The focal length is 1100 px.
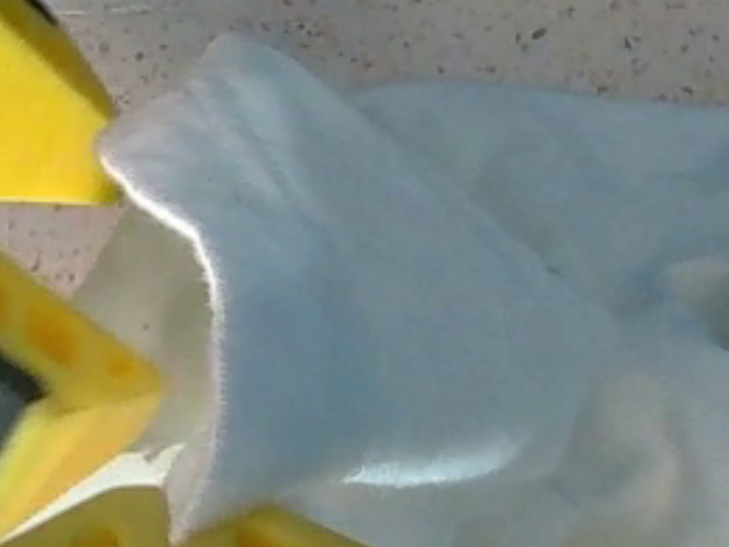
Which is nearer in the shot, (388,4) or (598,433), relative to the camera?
(598,433)

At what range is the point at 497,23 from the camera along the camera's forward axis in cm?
36.5

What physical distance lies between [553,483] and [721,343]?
5.1cm

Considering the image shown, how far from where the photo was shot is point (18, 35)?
196 mm

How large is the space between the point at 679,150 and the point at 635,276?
0.154 ft

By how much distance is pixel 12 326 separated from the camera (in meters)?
0.138

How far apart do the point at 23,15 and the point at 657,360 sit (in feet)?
0.546

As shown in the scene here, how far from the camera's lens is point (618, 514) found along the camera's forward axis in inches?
10.72

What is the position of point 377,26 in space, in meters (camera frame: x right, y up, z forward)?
(0.004, 0.083, 0.368)

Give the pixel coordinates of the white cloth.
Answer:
[581,298]

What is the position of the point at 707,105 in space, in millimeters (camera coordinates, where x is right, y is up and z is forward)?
(102, 51, 348)

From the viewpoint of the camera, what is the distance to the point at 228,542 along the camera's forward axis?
3.28 inches

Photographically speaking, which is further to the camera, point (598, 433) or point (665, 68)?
point (665, 68)

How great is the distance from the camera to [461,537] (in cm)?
27.6

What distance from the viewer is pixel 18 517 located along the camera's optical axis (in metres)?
0.143

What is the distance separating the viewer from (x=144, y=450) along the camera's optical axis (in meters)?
0.164
